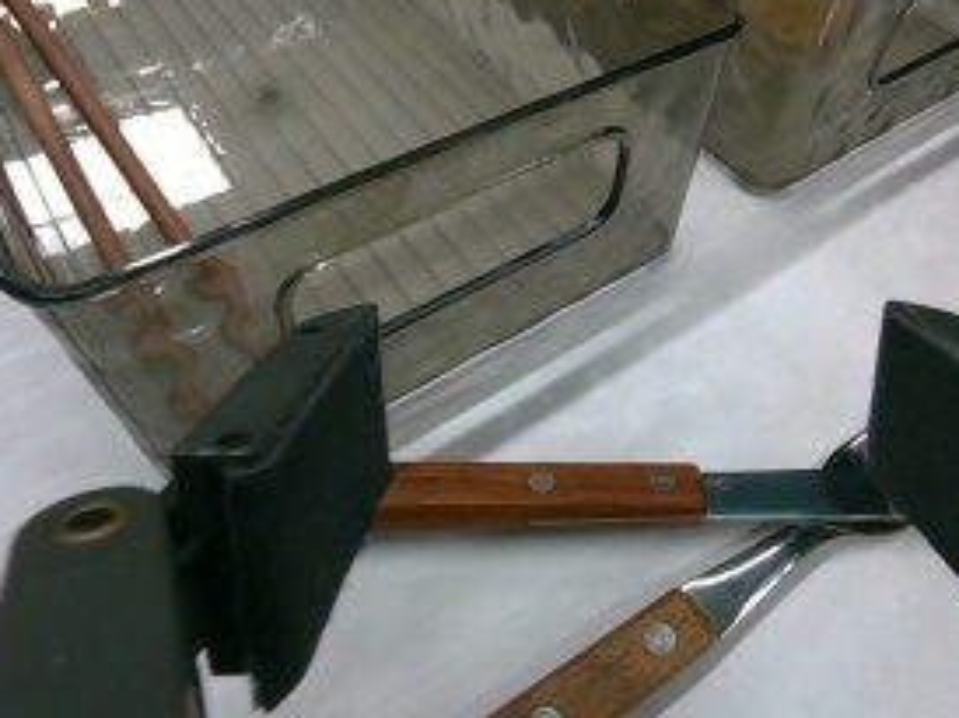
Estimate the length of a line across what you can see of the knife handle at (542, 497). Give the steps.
Real size: about 1.3 cm
Endpoints: (542, 464), (542, 523)
Size in the image = 523 - 464 = 59 px
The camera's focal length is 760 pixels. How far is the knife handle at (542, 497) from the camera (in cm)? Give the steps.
Distance from the camera = focal length * real size / size in the image = 760 * 1.3 / 59 = 16.7 cm
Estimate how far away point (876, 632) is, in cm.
16.5
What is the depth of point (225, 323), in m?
0.13
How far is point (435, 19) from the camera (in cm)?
29.5
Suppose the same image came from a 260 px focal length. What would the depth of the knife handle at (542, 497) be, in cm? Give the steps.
Distance from the camera = focal length * real size / size in the image = 260 * 1.3 / 59 = 5.7 cm
